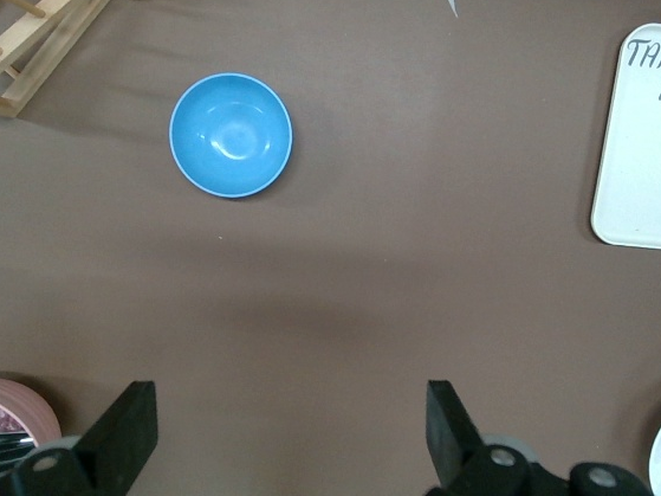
**Question:** I'm curious how wide the blue bowl near (229, 131) is. (in millimetres)
**Answer:** approx. 134 millimetres

**Question:** Compute the depth of the white plate near (645, 200) in camera coordinates. (in millimetres)
**Answer:** approx. 567 millimetres

